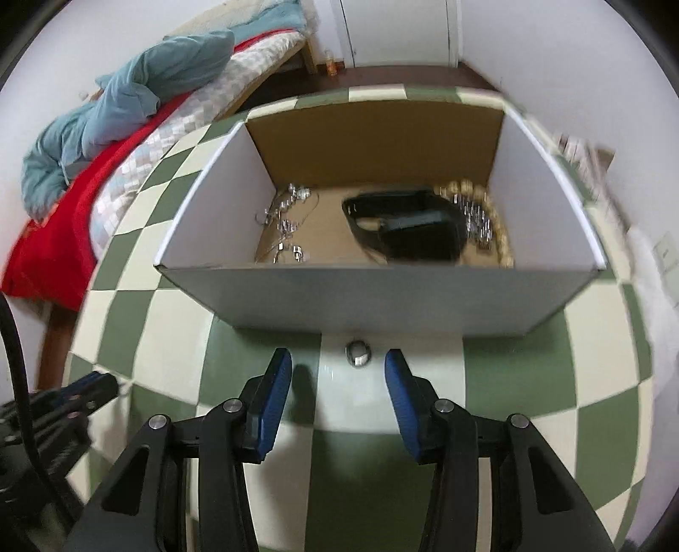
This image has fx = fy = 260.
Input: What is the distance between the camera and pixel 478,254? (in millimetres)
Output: about 144 millimetres
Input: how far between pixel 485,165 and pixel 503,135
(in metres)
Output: about 0.030 metres
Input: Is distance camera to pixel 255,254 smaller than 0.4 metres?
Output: yes
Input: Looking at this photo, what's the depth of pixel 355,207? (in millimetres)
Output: about 160 millimetres
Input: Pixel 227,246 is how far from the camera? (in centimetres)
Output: about 13.9 centimetres
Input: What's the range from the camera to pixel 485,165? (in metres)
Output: about 0.150 metres
